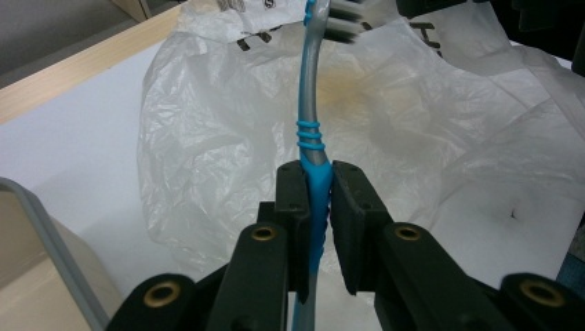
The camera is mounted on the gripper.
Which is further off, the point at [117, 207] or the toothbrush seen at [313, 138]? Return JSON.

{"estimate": "point at [117, 207]"}

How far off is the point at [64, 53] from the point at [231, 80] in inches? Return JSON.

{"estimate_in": 68.5}

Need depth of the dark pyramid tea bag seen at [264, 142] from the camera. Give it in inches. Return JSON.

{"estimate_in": null}

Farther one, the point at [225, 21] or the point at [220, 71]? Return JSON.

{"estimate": "point at [225, 21]"}

